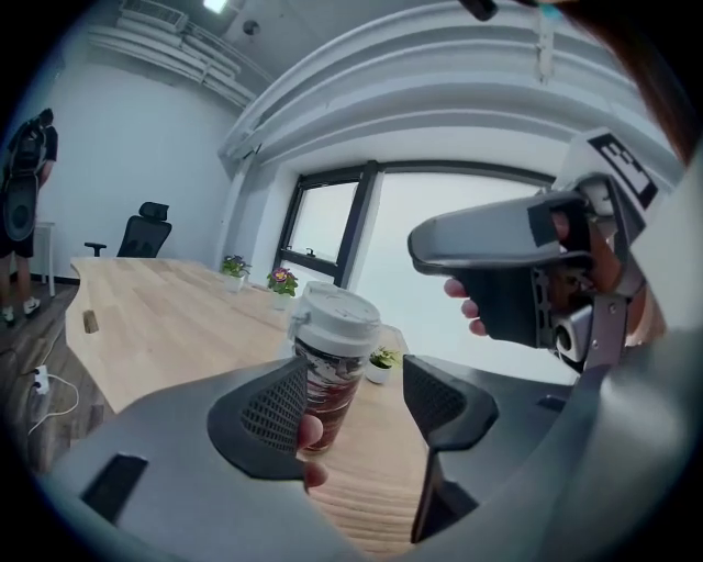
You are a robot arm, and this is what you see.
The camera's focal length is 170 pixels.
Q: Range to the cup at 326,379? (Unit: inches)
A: 4.8 in, roughly.
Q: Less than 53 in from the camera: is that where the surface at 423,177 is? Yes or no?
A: Yes.
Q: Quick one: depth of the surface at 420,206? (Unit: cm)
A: 101.6 cm from the camera.
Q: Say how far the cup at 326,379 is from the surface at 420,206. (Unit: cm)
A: The distance is about 115.6 cm.
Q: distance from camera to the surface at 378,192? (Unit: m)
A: It's about 1.179 m away.
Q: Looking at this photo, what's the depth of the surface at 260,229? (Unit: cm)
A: Around 150.0 cm.
